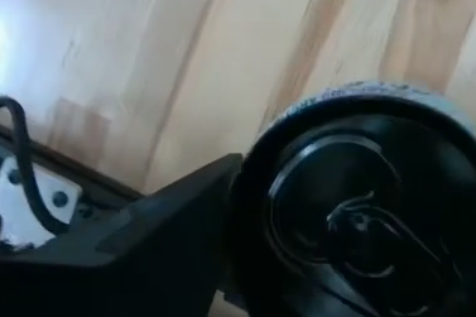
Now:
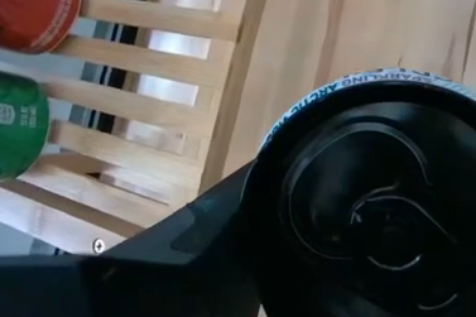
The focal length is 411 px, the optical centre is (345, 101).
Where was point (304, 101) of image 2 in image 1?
moved
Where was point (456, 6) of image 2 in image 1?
out of view
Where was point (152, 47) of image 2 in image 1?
out of view
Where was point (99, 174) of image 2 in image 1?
out of view
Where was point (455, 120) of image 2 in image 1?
on the gripper
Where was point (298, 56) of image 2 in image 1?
out of view
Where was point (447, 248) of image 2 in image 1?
on the gripper
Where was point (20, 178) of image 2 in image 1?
out of view
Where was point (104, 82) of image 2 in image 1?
out of view
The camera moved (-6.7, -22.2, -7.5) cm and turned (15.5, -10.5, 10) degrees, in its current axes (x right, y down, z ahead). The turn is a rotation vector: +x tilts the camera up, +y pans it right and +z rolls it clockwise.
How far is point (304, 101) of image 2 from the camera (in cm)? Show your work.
Match in image 1: it moved, so can't triangulate
Depth ≈ 8.1 cm
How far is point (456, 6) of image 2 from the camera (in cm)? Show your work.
Match in image 1: out of view, so can't triangulate
Depth ≈ 35.3 cm
